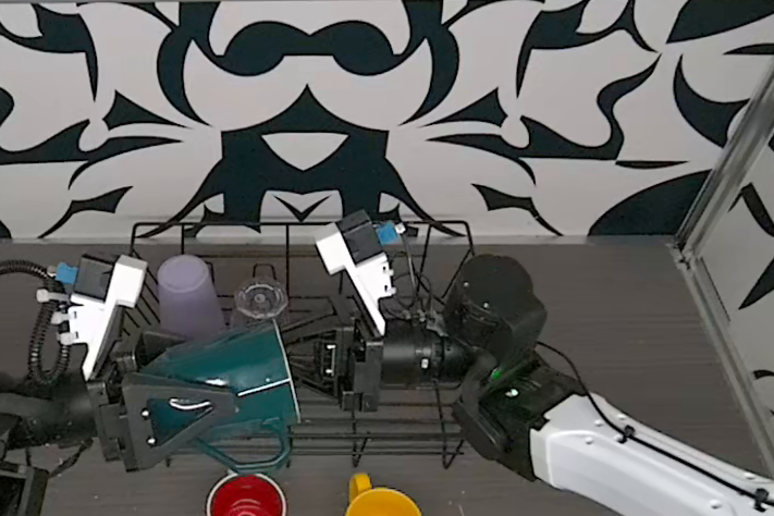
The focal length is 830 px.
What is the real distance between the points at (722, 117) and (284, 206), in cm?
61.3
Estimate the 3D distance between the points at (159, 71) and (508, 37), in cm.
44.5
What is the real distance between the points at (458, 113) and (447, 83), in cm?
4.7
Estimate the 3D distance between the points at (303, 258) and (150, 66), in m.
0.320
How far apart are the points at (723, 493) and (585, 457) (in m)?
0.091
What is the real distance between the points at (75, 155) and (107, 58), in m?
0.167
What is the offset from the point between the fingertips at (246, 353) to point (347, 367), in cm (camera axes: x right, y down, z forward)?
8.1, 1.1, -1.6
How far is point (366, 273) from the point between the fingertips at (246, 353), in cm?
11.6
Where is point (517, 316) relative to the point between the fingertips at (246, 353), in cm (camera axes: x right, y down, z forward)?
19.6, -2.9, -7.9
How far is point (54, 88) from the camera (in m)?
1.084
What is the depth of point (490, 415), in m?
0.635
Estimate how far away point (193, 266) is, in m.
0.993
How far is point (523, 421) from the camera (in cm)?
60.9
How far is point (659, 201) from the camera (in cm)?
122.7
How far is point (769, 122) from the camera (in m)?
1.090
